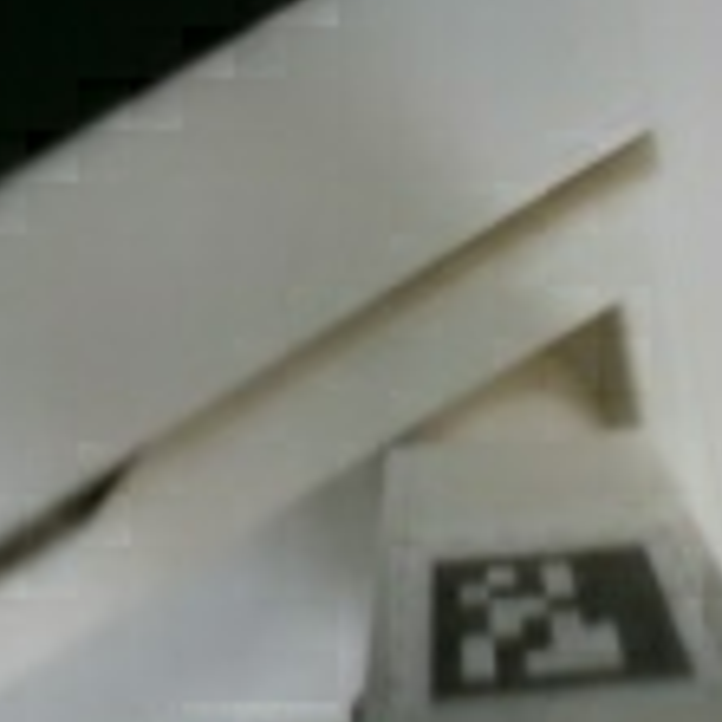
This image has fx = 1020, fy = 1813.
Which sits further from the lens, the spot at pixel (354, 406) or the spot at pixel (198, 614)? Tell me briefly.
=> That would be the spot at pixel (198, 614).
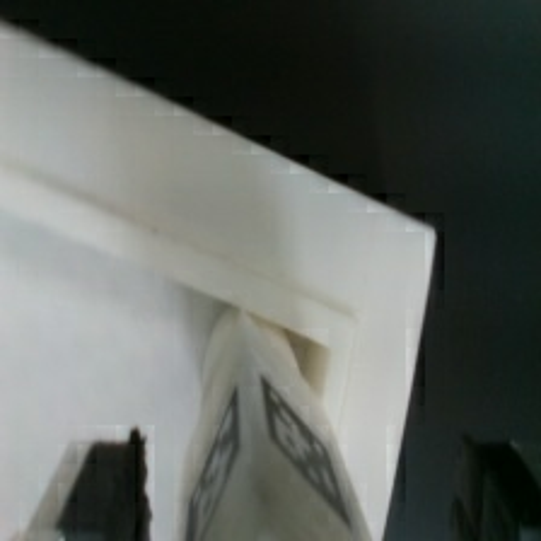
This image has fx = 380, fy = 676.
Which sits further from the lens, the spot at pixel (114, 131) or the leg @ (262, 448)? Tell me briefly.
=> That would be the spot at pixel (114, 131).
